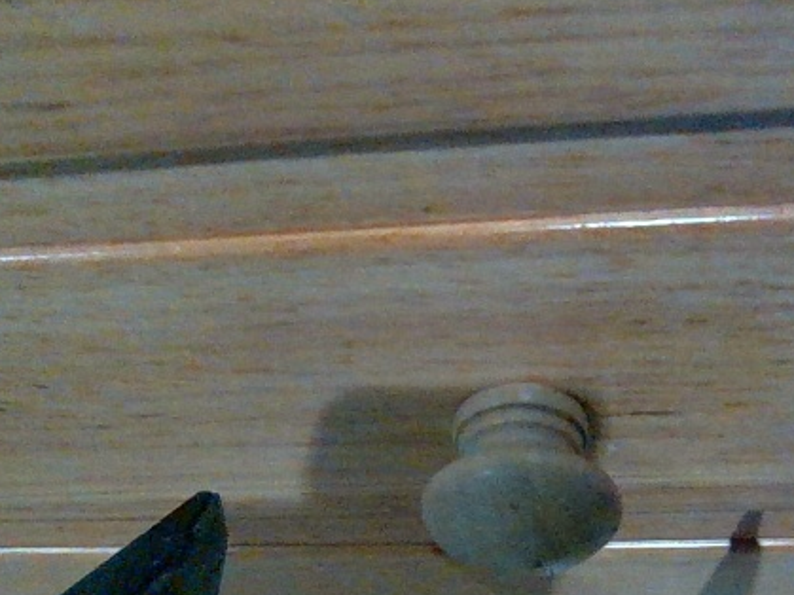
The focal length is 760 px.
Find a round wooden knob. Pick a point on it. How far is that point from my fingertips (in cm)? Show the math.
Where the fingertips would meet: at (522, 526), depth ≈ 10.2 cm
Round wooden knob: at (522, 503), depth ≈ 8.6 cm
Forward = object depth - fingertip depth = 8.6 - 10.2 = -1.6 cm
Right of the fingertips ≈ -0.1 cm
Down from the fingertips ≈ -0.6 cm
Distance = √(forward² + right² + down²) = √((-1.6)² + (-0.1)² + (-0.6)²) = 1.7 cm
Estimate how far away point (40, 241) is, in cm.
8.4
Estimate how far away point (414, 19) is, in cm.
6.4
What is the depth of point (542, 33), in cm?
6.4
